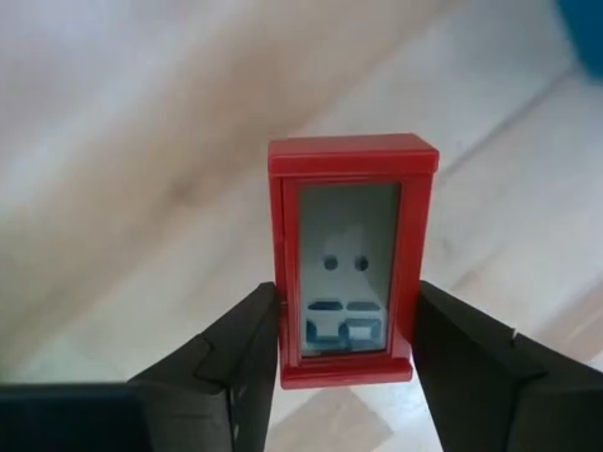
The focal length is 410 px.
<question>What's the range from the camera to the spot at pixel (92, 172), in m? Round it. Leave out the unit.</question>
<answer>0.13</answer>
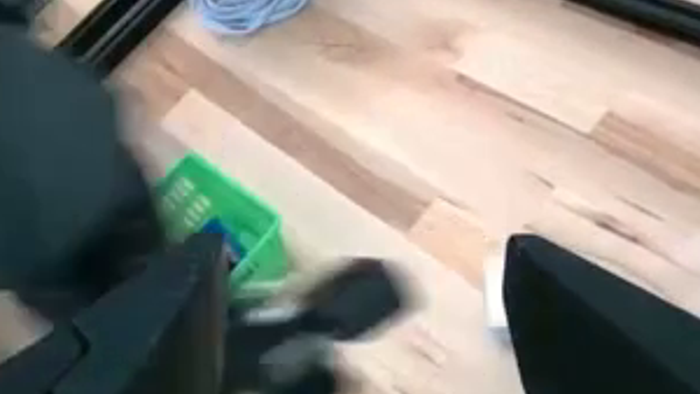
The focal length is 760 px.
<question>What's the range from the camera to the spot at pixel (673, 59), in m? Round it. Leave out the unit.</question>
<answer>0.53</answer>
